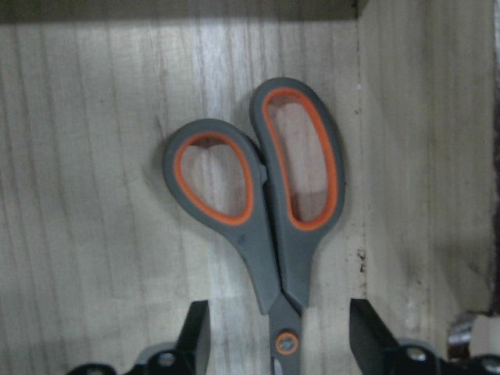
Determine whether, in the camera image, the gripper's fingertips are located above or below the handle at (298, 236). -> The gripper's fingertips appear below the handle at (298, 236) in the camera image.
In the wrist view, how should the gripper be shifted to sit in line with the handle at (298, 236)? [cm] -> Move 0.9cm right and 3.7cm up to align with the handle at (298, 236).
